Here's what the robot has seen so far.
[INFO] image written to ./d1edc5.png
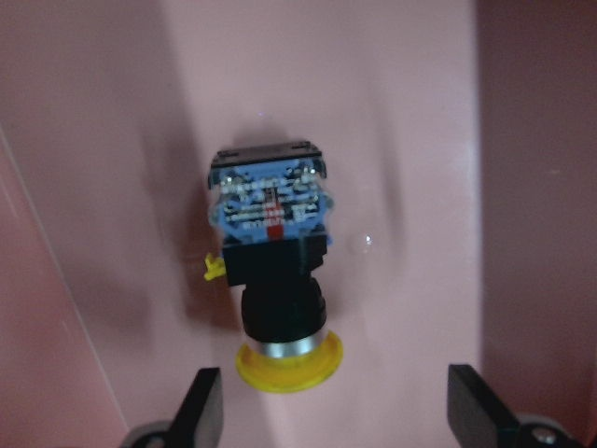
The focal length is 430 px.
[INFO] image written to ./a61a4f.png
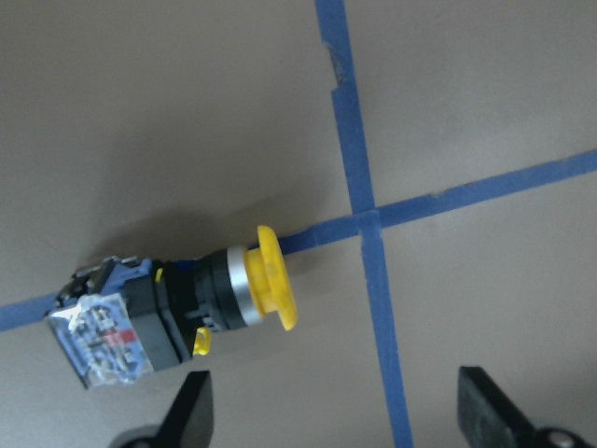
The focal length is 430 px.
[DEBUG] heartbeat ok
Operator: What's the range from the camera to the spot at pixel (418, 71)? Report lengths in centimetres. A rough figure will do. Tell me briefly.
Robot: Maybe 16cm.
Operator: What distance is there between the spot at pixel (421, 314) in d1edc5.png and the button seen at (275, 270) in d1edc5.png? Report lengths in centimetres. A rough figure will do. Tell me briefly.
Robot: Just about 8cm.
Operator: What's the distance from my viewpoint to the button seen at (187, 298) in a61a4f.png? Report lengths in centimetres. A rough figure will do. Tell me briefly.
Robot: Roughly 15cm from the viewpoint.
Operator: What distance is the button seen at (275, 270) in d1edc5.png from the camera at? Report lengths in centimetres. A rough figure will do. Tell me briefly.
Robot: Looks like 13cm.
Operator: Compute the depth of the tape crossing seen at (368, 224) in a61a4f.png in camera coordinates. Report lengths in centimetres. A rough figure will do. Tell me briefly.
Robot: 18cm, roughly.
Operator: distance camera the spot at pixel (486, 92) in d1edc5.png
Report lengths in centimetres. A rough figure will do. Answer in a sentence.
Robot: It's roughly 15cm from the lens.
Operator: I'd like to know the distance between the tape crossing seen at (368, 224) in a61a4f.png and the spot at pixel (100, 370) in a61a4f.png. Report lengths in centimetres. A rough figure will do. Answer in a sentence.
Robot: That's roughly 11cm.
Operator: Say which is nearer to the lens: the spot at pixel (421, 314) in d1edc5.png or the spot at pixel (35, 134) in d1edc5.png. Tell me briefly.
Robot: Should be the spot at pixel (35, 134) in d1edc5.png.
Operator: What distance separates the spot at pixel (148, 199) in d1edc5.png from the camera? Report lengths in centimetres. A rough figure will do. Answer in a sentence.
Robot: That's 15cm.
